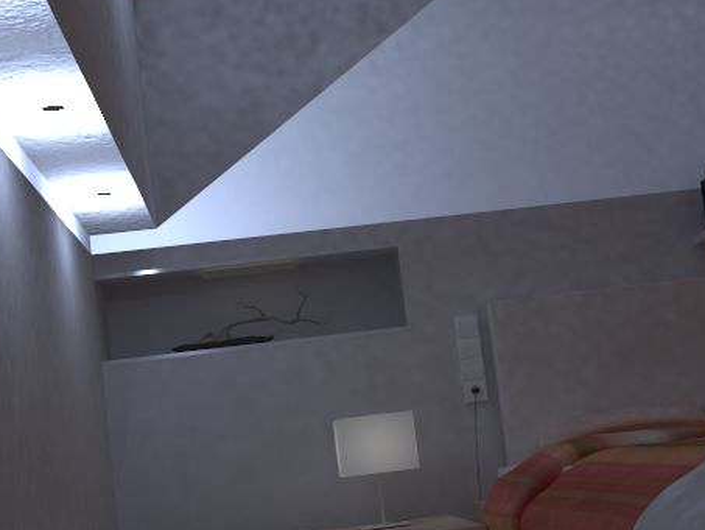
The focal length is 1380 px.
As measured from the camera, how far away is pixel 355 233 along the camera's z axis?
464cm

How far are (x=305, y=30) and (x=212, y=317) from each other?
3.44ft

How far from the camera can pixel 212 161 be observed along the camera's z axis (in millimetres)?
4647

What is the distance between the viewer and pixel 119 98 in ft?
12.0

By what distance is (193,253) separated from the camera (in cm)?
460

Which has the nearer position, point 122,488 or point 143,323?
point 122,488

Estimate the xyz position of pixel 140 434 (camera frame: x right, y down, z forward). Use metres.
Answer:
(-0.69, 0.55, 4.50)

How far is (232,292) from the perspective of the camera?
489cm

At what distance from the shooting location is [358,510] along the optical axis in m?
4.50

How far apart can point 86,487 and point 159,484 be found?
69 cm

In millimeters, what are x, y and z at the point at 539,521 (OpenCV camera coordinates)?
(424, 581, 3119)

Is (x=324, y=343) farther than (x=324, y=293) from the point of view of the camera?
No

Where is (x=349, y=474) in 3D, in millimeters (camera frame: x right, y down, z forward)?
(-9, 606, 3985)

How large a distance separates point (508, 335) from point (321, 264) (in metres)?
0.78

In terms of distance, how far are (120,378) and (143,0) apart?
1281 millimetres

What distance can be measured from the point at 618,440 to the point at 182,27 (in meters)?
2.15

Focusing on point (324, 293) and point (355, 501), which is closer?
point (355, 501)

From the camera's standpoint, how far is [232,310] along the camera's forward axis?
4877mm

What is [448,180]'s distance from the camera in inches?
184

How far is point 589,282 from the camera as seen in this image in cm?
466

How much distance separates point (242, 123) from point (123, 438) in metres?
1.12
